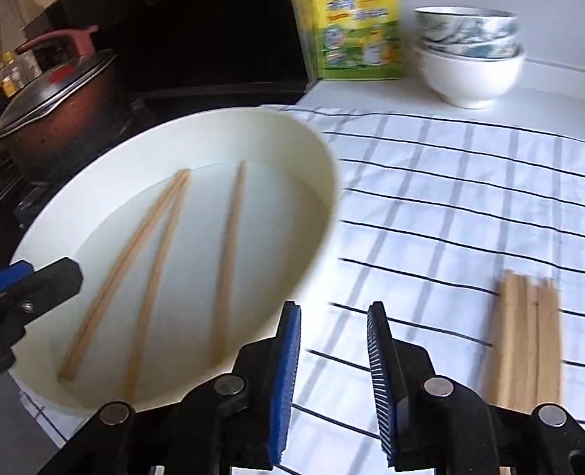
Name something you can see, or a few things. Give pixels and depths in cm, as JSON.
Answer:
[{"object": "counter", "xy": [573, 102], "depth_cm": 37.0}]

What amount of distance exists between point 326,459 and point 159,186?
0.305m

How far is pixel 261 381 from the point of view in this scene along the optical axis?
8.2 centimetres

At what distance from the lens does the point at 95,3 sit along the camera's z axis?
569 millimetres

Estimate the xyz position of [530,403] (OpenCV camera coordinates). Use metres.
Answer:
(0.134, 0.098, 0.168)

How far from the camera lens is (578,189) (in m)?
0.267

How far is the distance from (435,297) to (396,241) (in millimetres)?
60

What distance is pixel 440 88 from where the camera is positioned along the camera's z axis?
1.271 feet

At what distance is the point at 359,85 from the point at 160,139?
29.5 centimetres

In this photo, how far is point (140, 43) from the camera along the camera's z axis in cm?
60.2

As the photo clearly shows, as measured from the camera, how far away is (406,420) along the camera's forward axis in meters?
0.069

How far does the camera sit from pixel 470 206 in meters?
0.288

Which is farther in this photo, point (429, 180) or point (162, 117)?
point (162, 117)

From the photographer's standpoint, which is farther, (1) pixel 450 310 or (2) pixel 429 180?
(2) pixel 429 180

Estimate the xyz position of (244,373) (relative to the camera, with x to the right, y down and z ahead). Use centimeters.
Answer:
(-1.2, 3.3, 8.6)

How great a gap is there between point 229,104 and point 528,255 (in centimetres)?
47.7

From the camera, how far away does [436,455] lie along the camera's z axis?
0.203 ft

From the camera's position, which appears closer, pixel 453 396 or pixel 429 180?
pixel 453 396
